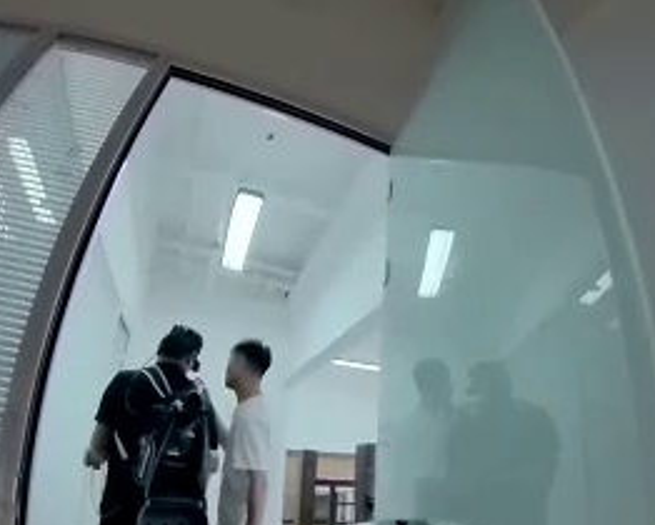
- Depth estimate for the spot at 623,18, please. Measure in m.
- 0.858 m.
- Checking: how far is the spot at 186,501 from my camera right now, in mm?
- 1320 mm.
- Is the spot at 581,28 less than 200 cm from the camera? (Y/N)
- Y.
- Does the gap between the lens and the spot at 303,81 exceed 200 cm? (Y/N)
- N.
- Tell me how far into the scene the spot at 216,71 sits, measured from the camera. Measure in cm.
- 129.1 cm.
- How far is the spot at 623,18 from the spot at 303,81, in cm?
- 108.4 cm.
